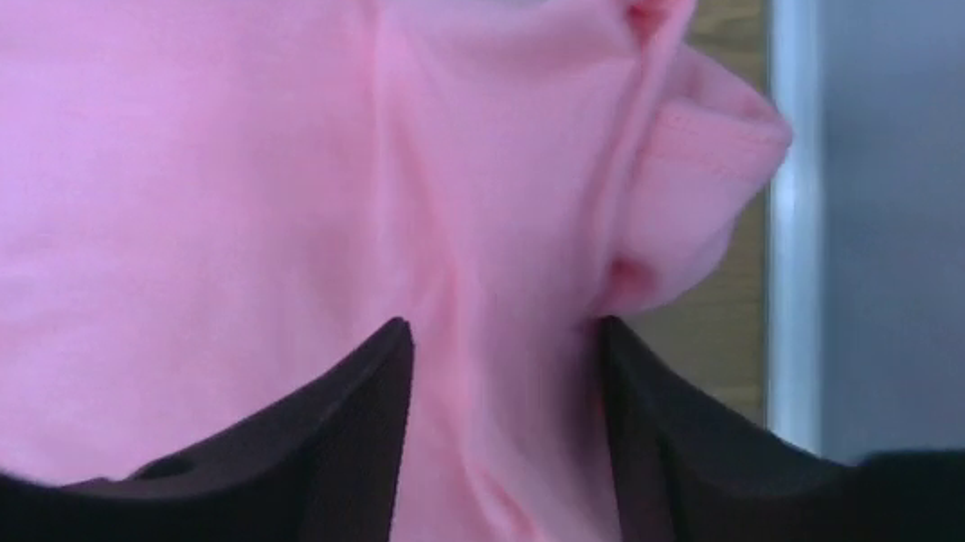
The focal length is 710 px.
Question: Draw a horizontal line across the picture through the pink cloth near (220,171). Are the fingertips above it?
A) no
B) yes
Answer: A

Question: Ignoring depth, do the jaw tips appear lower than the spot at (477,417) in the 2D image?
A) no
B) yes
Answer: A

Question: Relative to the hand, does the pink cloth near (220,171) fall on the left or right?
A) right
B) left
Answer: B

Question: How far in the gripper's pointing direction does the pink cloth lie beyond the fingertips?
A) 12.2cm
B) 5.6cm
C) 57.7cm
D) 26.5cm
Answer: B

